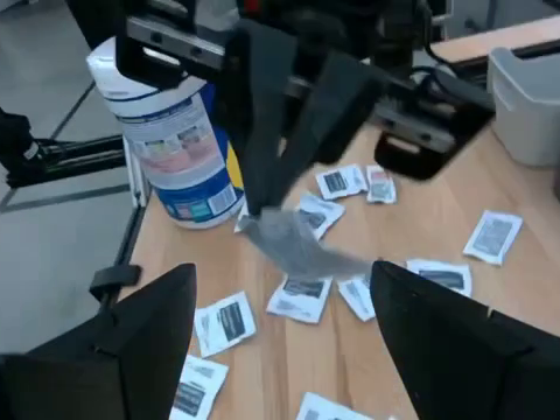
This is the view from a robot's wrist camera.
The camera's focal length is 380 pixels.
Input: If the camera panned right, would the small white packet near (498, 225)'s distance from the centre of the view grow?
Output: no
Input: Would a gripper nudging the small white packet near (498, 225) straight to the image's vertical midline push it right or left?
Output: left
